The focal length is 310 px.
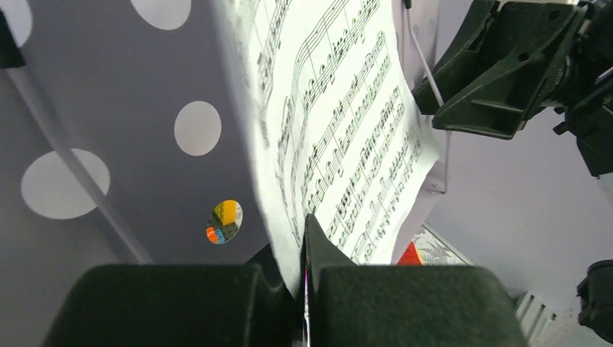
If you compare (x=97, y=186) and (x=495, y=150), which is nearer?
(x=97, y=186)

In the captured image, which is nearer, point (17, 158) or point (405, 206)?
point (17, 158)

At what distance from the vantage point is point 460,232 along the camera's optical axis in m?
0.926

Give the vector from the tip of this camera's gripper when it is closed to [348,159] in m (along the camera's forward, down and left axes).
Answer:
(0.039, -0.029, -0.026)

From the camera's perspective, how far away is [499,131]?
10.20 inches

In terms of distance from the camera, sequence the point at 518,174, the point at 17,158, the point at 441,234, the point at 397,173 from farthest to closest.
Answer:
the point at 441,234 → the point at 518,174 → the point at 397,173 → the point at 17,158

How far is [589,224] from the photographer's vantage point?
0.685 metres

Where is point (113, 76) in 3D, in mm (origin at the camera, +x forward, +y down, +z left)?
(89, -29, 57)

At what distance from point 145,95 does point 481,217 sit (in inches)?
37.10

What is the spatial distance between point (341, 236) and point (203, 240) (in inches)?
3.37

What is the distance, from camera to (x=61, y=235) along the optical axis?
91 millimetres

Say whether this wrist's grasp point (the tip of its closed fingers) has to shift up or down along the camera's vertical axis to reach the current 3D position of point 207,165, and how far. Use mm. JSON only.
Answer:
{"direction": "up", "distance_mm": 23}

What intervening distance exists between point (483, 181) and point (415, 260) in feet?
0.909

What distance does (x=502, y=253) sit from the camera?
2.800 feet

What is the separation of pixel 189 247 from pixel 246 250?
0.031 meters

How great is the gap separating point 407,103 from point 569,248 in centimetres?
75.9

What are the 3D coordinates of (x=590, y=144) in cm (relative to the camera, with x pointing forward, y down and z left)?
(29.7, -3.1, -27.2)

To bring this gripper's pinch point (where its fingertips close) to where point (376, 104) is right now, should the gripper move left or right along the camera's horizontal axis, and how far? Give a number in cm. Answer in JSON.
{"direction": "right", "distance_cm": 4.8}

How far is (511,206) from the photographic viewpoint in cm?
79.2

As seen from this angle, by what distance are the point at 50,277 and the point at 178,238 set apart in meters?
0.039

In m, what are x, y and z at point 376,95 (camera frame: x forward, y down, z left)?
(0.211, -0.055, -0.047)

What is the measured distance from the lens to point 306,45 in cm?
14.7

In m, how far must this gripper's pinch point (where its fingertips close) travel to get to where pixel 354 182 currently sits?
0.058

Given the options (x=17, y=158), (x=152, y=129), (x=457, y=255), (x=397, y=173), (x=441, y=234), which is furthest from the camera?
(x=441, y=234)

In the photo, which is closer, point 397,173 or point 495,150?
point 397,173

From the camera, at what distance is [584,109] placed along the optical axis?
29.0 cm

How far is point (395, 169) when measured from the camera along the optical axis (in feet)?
0.779
